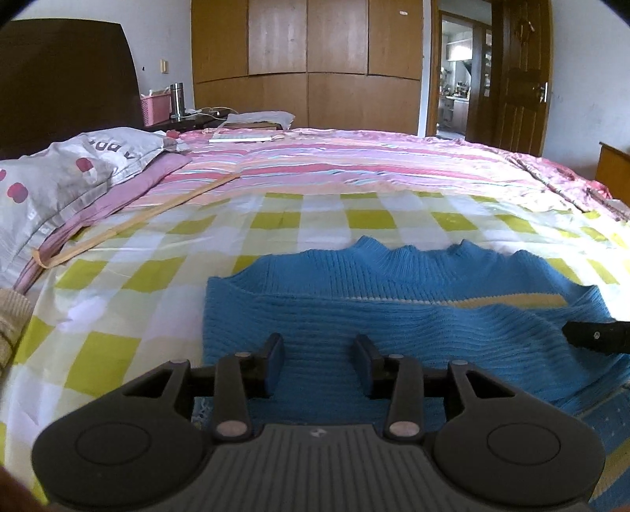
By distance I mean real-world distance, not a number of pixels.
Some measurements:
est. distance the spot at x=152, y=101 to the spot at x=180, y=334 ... 1363 mm
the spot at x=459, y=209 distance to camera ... 393 mm
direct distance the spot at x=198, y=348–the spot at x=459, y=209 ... 387 mm
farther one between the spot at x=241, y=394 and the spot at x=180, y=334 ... the spot at x=180, y=334
